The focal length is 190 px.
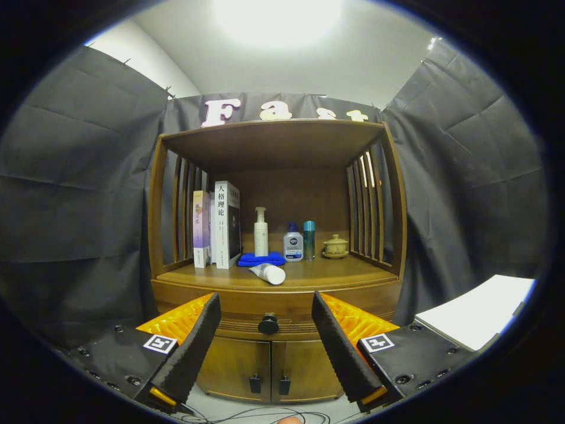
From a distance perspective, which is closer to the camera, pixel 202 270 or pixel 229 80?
pixel 202 270

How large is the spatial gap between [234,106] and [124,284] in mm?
1384

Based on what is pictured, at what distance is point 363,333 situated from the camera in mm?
77

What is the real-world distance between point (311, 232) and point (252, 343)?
0.41m

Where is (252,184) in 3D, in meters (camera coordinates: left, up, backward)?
(0.114, 0.123, -0.720)

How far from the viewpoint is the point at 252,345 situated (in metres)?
0.32

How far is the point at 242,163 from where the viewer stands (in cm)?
63.5

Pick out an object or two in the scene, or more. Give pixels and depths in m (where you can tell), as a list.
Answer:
- countertop stand books (218, 229): 0.488 m
- small lidded cup (335, 246): 0.598 m
- folded blue cloth (261, 259)
- round dark knob (268, 324): 0.296 m
- white board (477, 312)
- white pump bottle (261, 232): 0.592 m

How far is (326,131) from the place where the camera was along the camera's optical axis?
42.2 cm

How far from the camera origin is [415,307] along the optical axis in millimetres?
822

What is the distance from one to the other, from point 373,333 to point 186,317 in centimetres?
11.0

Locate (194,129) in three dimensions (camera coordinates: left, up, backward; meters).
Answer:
(0.206, 0.231, -0.389)

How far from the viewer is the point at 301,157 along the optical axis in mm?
602

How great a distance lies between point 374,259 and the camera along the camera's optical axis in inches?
18.84

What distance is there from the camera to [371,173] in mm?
531

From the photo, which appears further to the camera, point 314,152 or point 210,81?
point 210,81

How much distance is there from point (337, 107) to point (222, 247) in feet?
4.82

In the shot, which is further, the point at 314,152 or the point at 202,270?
the point at 314,152
